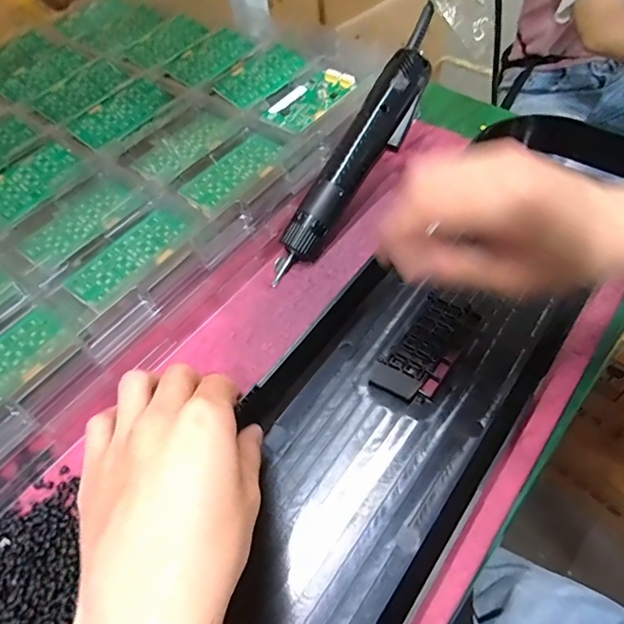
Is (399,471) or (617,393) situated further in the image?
(617,393)

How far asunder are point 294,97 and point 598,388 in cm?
59.0

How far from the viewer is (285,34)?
125.6 cm

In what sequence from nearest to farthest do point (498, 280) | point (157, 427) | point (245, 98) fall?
point (157, 427), point (498, 280), point (245, 98)

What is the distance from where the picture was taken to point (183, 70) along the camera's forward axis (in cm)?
50.1

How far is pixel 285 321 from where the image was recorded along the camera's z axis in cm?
37.9

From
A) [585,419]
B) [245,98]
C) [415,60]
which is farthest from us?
[585,419]

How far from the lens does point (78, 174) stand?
0.424 metres

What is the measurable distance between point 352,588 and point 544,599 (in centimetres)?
24.9

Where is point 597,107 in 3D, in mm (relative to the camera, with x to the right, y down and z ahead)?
(674, -481, 1129)

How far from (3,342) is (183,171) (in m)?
0.192

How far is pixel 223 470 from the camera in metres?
0.212

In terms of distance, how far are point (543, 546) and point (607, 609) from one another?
661 millimetres

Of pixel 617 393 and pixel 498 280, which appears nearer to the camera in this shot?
pixel 498 280

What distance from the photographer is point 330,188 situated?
1.286ft

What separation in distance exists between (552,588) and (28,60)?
745 millimetres

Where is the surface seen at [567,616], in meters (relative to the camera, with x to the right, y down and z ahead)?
(0.211, 0.251, 0.406)

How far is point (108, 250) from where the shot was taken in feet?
1.229

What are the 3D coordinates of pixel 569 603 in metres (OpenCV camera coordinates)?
(0.219, 0.247, 0.418)

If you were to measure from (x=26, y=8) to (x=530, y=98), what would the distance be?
45.06 inches

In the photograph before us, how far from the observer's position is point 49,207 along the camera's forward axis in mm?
410

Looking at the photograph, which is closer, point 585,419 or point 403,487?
point 403,487

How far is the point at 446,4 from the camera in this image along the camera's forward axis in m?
0.391
